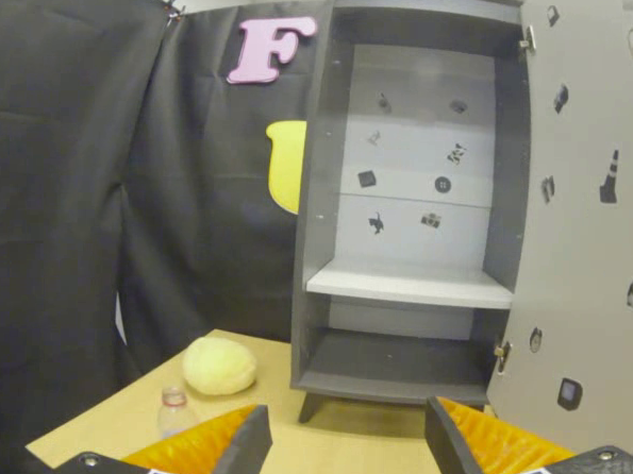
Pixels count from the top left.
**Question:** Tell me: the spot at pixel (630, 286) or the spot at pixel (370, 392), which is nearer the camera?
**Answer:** The spot at pixel (630, 286).

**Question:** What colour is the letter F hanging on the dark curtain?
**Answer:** The letter F is pink.

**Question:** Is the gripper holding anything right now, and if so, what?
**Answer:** Nothing, it's empty

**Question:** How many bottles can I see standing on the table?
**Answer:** There is one bottle on the table.

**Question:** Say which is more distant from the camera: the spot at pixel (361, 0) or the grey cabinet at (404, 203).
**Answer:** The grey cabinet at (404, 203).

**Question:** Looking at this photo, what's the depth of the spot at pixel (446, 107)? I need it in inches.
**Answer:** Roughly 29.4 inches.

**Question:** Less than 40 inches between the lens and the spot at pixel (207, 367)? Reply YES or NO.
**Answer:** YES.

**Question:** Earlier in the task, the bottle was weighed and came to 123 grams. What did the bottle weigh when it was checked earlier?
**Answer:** 123 grams

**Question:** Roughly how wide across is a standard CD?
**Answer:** About 12 centimetres

